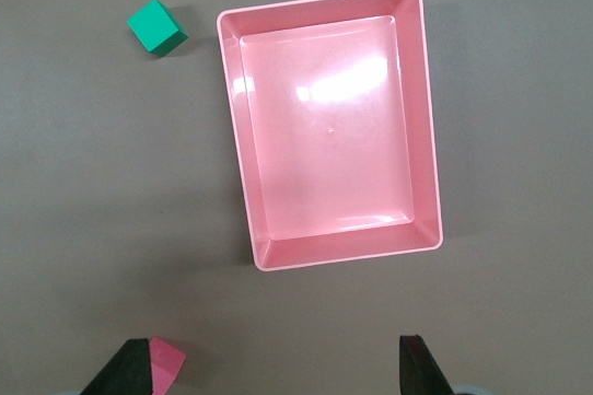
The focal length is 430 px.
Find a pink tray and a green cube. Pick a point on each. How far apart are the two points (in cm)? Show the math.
Pink tray: pixel (326, 72), depth ≈ 59.2 cm
Green cube: pixel (153, 23), depth ≈ 53.8 cm
Offset in the image plane ≈ 22.9 cm
Depth offset = 59.2 - 53.8 = 5.4 cm
Distance = √(offset in the image plane² + depth offset²) = √(22.9² + 5.4²) = 23.5 cm
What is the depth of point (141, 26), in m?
0.539
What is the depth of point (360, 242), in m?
0.581
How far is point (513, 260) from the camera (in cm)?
63.7
